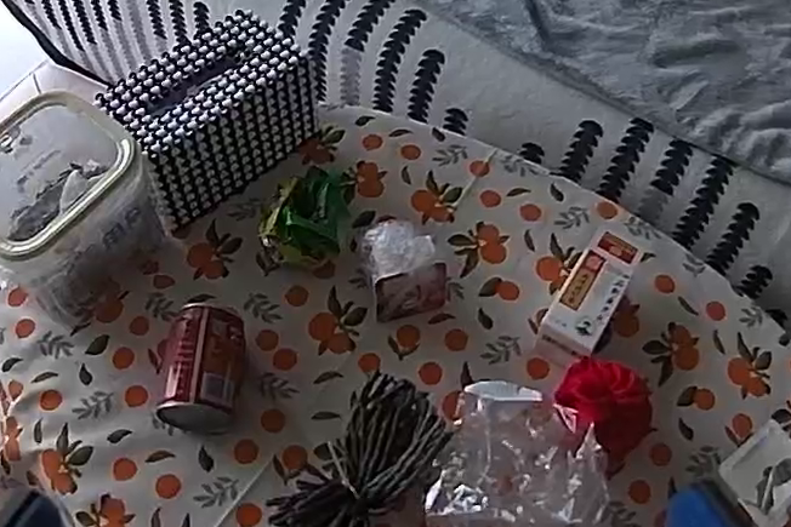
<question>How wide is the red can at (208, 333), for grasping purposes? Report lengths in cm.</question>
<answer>6.5</answer>
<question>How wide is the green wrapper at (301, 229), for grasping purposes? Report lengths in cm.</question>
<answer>6.5</answer>
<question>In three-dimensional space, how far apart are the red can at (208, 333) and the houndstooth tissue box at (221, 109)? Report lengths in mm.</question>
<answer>203</answer>
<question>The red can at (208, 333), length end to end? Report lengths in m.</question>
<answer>0.102</answer>
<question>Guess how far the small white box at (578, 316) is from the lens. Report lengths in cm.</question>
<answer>59.2</answer>
